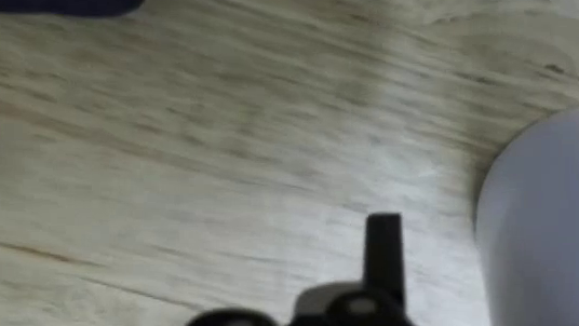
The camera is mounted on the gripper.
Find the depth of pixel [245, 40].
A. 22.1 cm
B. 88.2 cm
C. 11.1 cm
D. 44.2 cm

A. 22.1 cm

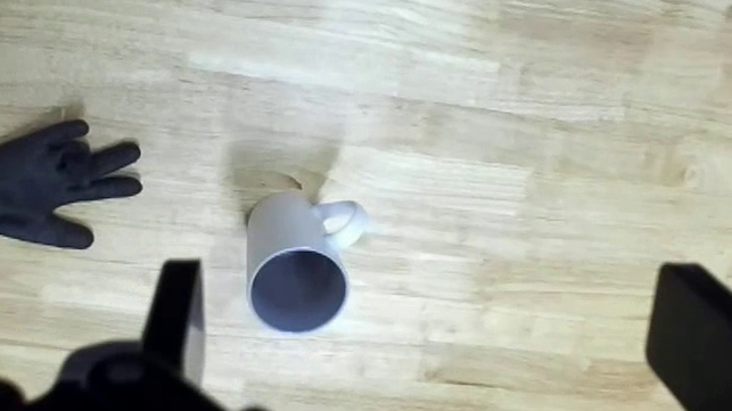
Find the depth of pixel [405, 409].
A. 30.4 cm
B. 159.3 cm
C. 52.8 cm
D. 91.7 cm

D. 91.7 cm

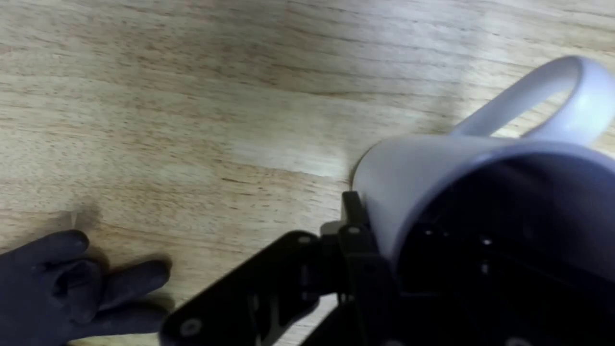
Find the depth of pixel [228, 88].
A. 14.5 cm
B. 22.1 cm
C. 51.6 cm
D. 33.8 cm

B. 22.1 cm

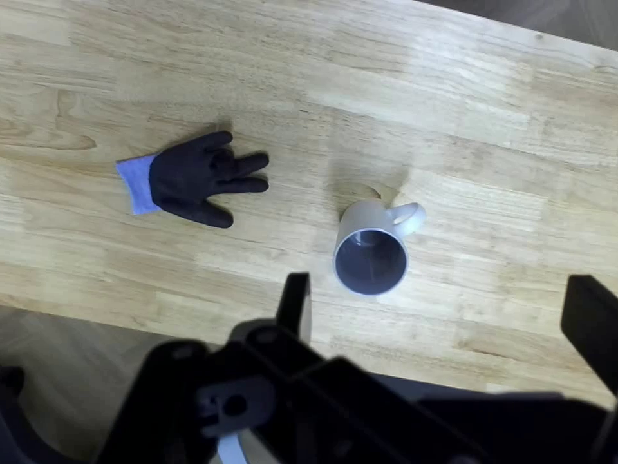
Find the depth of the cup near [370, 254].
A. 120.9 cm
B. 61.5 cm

B. 61.5 cm

